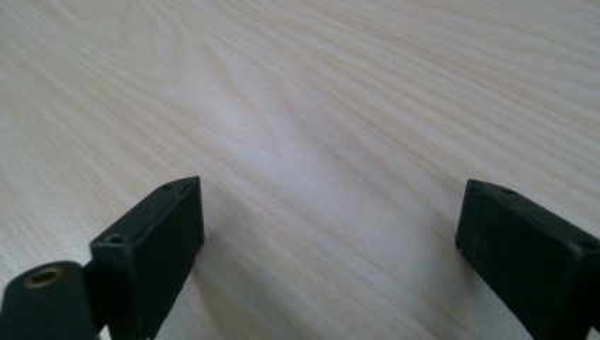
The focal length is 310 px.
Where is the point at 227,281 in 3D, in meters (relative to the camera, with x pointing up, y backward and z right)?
(-0.035, -0.096, -0.023)

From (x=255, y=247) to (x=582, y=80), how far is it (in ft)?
0.52

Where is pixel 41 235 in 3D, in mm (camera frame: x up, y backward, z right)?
(-22, -103, -87)

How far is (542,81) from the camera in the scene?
135 mm

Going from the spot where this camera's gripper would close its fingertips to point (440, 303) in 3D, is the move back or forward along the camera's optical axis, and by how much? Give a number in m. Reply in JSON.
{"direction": "back", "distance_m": 0.020}

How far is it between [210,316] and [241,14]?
0.460 feet

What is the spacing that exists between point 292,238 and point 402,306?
0.130 ft

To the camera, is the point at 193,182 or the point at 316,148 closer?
the point at 193,182

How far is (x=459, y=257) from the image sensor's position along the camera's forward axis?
100mm

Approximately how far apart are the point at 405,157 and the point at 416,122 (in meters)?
0.02

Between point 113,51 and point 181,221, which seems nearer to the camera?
point 181,221

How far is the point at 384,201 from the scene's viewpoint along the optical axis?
109 millimetres

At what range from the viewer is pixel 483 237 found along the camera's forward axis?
0.08m

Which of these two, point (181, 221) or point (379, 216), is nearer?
point (181, 221)

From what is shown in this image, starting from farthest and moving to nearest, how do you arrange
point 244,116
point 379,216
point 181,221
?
point 244,116
point 379,216
point 181,221

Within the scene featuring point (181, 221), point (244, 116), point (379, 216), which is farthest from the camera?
point (244, 116)

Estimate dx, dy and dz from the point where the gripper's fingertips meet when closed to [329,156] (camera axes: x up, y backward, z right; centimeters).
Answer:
(1.2, -0.5, 0.2)

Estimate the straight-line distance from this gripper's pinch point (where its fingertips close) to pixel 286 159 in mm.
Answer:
18

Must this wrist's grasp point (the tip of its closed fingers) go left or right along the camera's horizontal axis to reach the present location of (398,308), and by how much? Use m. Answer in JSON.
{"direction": "right", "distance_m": 0.021}

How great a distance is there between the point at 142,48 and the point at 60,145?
5.8 centimetres

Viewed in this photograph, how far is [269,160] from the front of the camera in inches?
4.60

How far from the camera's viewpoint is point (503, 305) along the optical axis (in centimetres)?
9.2

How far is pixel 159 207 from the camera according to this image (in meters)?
0.07

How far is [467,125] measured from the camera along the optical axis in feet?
0.41

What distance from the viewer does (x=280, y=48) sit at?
0.15 meters

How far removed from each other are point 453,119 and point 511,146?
2.4cm

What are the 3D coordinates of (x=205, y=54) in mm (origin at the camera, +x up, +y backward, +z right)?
(54, -144, -44)
